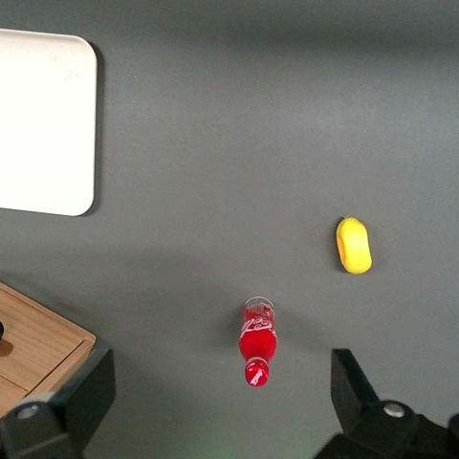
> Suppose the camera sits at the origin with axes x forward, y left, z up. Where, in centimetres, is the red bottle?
[48.2, -2.1, -14.3]
